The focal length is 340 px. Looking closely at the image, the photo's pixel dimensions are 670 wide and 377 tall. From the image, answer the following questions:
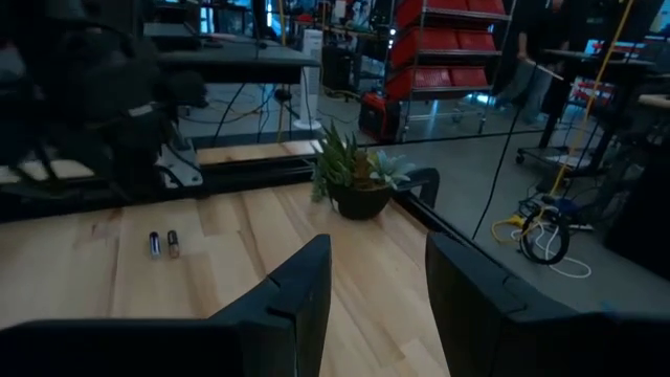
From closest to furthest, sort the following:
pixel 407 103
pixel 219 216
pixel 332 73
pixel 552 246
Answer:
1. pixel 219 216
2. pixel 552 246
3. pixel 407 103
4. pixel 332 73

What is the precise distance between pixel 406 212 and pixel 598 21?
3407 millimetres

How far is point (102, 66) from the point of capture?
0.247 m

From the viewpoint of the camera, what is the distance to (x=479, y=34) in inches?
131.38

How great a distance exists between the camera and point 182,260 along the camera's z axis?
0.381m

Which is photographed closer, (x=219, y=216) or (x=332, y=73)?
(x=219, y=216)

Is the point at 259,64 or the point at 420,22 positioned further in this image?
the point at 420,22

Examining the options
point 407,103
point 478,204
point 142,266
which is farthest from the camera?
point 407,103

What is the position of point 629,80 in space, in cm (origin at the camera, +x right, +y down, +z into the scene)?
(187.6, -70.9, 217.0)

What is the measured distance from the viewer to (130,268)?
14.25 inches

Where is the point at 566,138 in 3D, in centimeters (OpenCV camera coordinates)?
(212.9, -48.0, 314.2)

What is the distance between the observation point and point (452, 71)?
3380mm

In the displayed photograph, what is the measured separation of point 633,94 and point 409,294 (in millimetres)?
2635

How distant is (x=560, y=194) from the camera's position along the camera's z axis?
2.362 metres

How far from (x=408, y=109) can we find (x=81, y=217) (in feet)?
10.130

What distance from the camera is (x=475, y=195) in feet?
7.951

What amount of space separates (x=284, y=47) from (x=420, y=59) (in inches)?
97.33

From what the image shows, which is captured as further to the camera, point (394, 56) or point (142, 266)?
point (394, 56)

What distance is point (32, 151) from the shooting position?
0.260 metres

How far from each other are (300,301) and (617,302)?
2014 millimetres

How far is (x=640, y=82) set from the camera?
2.121 m

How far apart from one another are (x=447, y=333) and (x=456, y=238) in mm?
380

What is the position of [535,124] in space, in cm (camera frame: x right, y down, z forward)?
(217.5, -72.9, 372.6)
